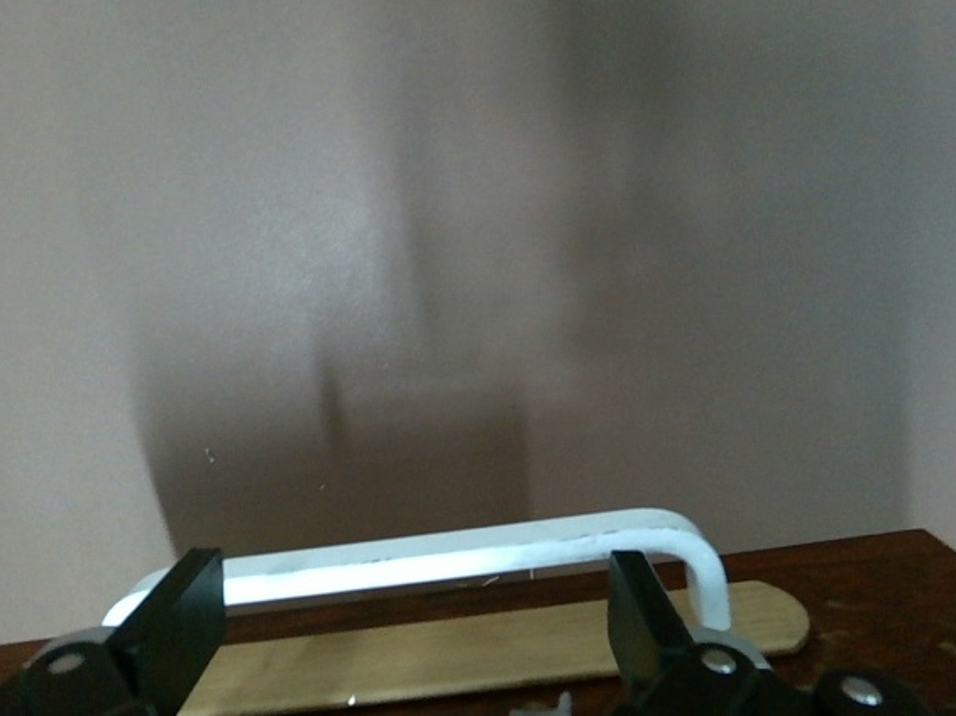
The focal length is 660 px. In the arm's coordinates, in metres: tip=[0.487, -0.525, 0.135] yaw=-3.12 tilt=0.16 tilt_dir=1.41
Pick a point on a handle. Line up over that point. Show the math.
Handle: at (420, 557)
Where the gripper would land: (418, 562)
Gap right in the picture ≈ 0.001 m
Gap up in the picture ≈ 0.001 m
Picture right, in the arm's axes = (cos(yaw), sin(yaw)) = (cos(-3.12), sin(-3.12)) = (-1.000, -0.022)
Picture up, in the arm's axes = (-sin(yaw), cos(yaw)) = (0.022, -1.000)
Move = gap right × picture right + gap up × picture up = 0.001 × (-1.000, -0.022) + 0.001 × (0.022, -1.000) = (-0.001, -0.001) m
Target = tip + move = (0.487, -0.525) + (-0.001, -0.001) = (0.486, -0.526) m
Distance to move = √((-0.001)² + (-0.001)²) = 0.001 m
Lined up before moving (within 0.02 m)? 0.001 < 0.02, so yes
